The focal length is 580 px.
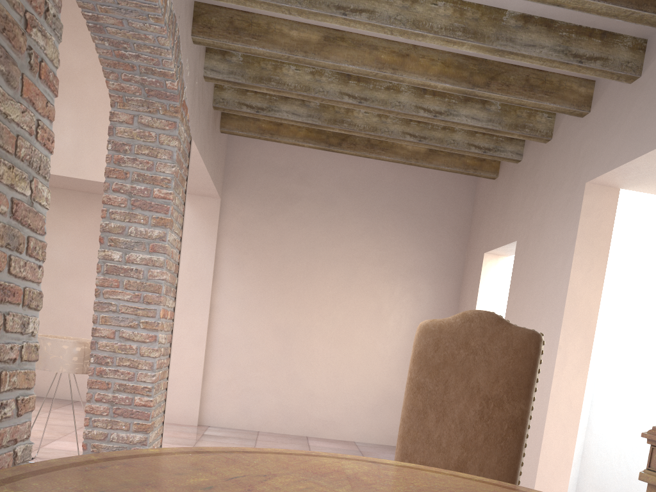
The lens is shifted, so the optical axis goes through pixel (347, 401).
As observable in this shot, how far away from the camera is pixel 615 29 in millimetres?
3133

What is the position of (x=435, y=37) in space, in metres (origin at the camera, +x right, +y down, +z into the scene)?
(0.47, -1.93, 3.09)

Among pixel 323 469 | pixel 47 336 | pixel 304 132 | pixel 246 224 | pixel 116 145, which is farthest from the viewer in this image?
pixel 246 224

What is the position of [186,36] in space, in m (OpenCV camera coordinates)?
(-0.92, -2.08, 3.30)

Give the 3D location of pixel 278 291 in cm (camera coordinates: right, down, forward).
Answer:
(-69, -111, 586)

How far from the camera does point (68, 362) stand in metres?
3.56

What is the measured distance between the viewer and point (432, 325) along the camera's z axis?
219cm

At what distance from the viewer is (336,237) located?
5.86 m

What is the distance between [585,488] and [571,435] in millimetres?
5286

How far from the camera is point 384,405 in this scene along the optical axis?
612 centimetres

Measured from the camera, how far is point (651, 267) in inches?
302

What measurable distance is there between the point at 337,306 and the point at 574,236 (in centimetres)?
269

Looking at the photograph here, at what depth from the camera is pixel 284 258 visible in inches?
229

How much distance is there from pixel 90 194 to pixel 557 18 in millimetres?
4935

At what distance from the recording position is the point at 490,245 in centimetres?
532

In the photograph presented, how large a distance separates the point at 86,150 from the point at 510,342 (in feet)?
16.7

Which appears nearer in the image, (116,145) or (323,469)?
(323,469)

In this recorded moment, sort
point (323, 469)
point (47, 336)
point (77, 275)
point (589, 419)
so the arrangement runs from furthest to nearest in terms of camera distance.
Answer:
point (589, 419) > point (77, 275) > point (47, 336) > point (323, 469)

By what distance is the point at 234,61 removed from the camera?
13.0 feet

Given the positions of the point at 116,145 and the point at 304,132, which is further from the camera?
the point at 304,132

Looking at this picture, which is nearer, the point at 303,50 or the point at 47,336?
the point at 303,50

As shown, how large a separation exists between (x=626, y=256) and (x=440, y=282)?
3.85 meters

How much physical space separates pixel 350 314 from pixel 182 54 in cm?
305
